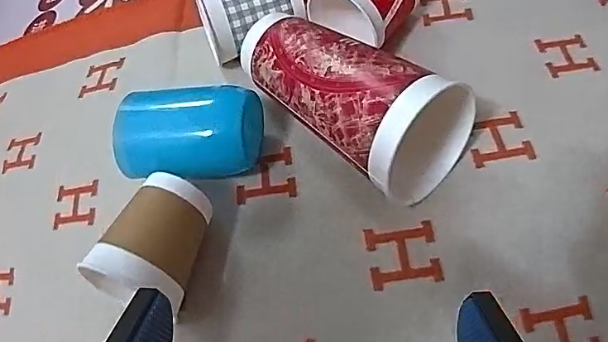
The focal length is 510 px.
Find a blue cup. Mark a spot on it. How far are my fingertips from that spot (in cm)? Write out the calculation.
Where the fingertips would meet: pixel (318, 315), depth ≈ 12.9 cm
Blue cup: pixel (188, 131), depth ≈ 37.2 cm
Ahead = object depth - fingertip depth = 37.2 - 12.9 = 24.3 cm
Right of the fingertips ≈ -9.5 cm
Down from the fingertips ≈ -6.9 cm
Distance = sqrt(ahead^2 + right^2 + down^2) = sqrt(24.3^2 + (-9.5)^2 + (-6.9)^2) = 27.0 cm
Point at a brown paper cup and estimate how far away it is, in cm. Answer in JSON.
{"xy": [146, 243], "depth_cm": 32.1}
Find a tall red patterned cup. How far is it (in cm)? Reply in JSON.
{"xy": [356, 106], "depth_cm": 32.3}
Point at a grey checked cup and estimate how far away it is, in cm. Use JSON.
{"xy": [247, 11], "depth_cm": 43.3}
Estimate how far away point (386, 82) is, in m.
0.318
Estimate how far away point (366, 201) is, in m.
0.375
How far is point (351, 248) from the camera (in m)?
0.358
